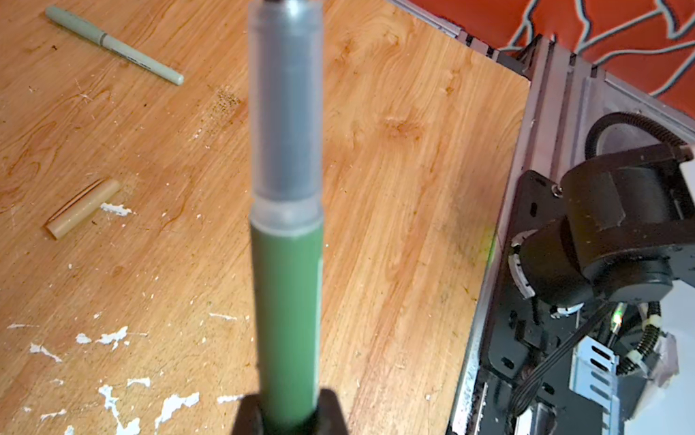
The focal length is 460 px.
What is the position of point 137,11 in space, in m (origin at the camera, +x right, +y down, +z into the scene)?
(-0.211, -0.193, 0.415)

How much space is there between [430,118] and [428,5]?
0.739 ft

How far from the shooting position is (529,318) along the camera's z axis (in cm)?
42.5

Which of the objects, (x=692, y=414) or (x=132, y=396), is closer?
(x=132, y=396)

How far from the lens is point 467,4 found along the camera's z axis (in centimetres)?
61.2

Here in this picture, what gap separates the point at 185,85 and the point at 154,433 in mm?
268

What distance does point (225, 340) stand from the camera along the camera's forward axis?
33.3 centimetres

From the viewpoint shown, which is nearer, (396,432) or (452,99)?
(396,432)

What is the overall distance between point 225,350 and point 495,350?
21.5cm

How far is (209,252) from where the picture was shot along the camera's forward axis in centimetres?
35.3

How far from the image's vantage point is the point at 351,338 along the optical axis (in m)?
0.369

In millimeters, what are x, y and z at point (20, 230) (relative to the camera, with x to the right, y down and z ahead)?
(-239, 10, 307)

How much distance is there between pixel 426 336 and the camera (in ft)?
1.290

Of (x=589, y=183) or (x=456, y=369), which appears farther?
(x=456, y=369)

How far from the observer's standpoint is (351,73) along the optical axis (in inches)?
18.87

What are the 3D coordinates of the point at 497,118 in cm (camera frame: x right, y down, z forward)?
(16.0, -10.4, 52.5)

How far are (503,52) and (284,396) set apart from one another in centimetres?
59.5

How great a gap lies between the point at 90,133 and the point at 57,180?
0.047m

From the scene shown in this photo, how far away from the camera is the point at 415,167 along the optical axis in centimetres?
46.0

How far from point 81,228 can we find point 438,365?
292mm

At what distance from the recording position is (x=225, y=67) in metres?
0.427

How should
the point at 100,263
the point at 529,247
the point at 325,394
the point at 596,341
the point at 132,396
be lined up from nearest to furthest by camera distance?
the point at 325,394, the point at 132,396, the point at 100,263, the point at 529,247, the point at 596,341

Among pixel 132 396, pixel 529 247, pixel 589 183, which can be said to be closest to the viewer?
pixel 132 396
